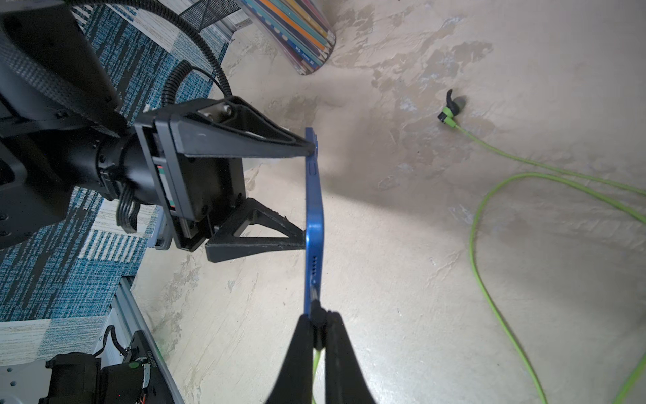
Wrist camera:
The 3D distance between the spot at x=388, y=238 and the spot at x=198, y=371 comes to 13.9 inches.
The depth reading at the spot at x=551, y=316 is 6.3 inches.
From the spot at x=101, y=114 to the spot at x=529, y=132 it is 13.3 inches.
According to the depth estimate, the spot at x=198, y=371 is 13.8 inches from the camera.
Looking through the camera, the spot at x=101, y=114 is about 6.4 inches away.
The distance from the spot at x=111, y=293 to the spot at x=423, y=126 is 33.3 inches.
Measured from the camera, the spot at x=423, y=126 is 9.9 inches away.
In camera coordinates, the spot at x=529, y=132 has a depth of 7.7 inches.
